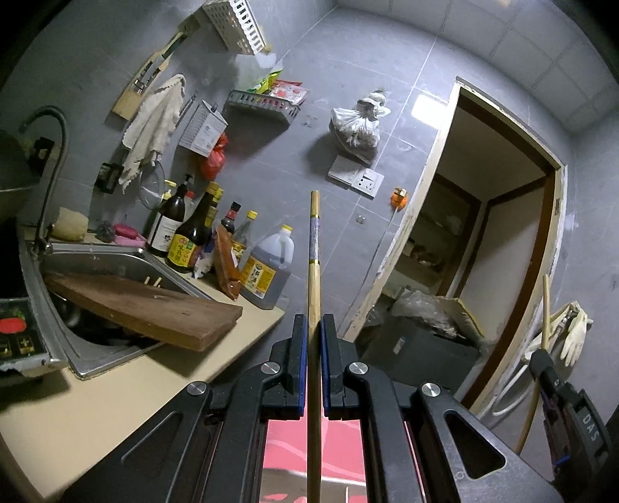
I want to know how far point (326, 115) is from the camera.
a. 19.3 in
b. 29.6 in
b. 29.6 in

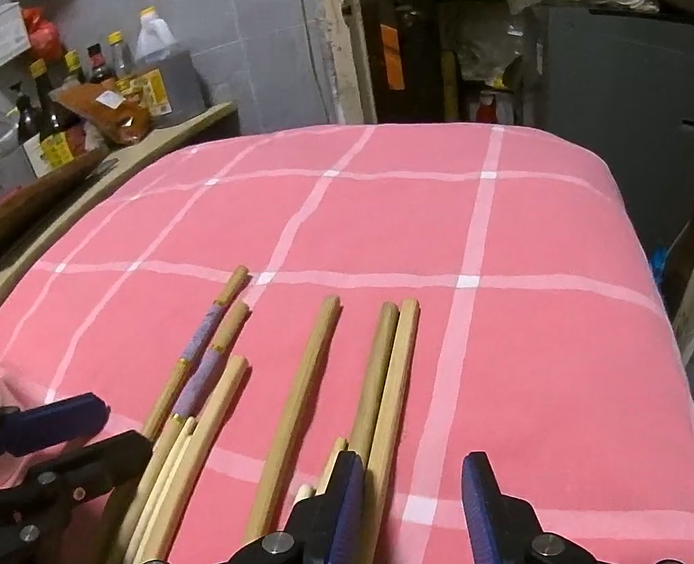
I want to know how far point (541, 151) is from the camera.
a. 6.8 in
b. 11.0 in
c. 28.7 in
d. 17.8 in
b. 11.0 in

